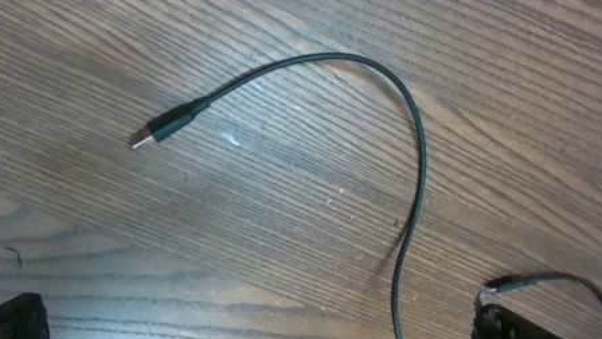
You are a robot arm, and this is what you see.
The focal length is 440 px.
Depth estimate for the spot at (100, 152), please. Report lengths in millimetres. Roughly is fine.
It's about 242 mm away.
Tell me the distance from the viewpoint to the spot at (110, 244). Report lengths in millimetres. Roughly is fine.
250 mm from the camera.
What's the camera's distance to the spot at (304, 180), in millimetres? Roughly is fine.
281 mm or so.
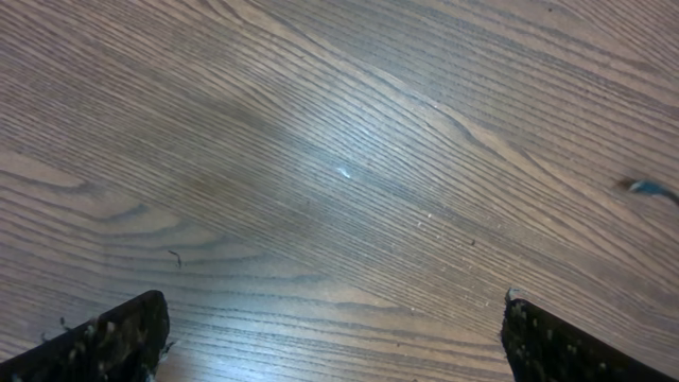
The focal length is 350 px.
Depth estimate for the spot at (492, 353), please. Report lengths in millimetres. Roughly is fine.
It's about 308 mm away.
Tell me the distance from the viewpoint to the spot at (534, 52). Report lengths in millimetres. Roughly is fine.
283 mm from the camera.
What's the camera's distance to the spot at (342, 180), in millimetres? Roughly is fine.
268 mm or so.
